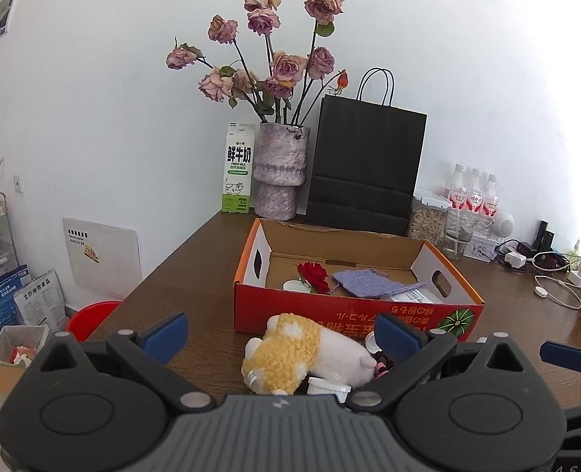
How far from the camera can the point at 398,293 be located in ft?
1.259

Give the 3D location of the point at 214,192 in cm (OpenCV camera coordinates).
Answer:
(-22.6, -13.2, 85.2)

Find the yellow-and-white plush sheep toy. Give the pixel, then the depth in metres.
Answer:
(304,354), 0.256 metres

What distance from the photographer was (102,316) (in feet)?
3.145

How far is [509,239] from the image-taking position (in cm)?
74.6

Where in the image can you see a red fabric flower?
[312,274]

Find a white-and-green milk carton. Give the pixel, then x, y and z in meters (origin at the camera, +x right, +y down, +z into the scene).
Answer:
[237,169], at (-0.132, -0.168, 0.719)

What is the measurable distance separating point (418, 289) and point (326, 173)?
379 millimetres

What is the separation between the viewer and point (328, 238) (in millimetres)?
535

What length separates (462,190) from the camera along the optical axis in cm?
71.3

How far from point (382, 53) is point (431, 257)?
55.2cm

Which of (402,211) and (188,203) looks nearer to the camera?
(402,211)

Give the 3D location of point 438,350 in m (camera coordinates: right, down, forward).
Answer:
(0.048, 0.036, 0.079)

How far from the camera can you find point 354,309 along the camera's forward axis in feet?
1.054

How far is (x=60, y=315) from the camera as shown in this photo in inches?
42.69

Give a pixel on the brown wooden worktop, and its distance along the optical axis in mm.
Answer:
[190, 263], 484 mm

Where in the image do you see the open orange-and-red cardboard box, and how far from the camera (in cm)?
(355,316), 32.5 cm

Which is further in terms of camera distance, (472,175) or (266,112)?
(472,175)

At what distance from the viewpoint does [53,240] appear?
1.013 meters

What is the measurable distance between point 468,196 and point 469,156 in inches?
4.82

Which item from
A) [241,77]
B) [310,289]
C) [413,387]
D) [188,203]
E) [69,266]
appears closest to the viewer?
[413,387]

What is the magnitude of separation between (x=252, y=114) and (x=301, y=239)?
1.400 ft

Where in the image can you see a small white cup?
[295, 284]
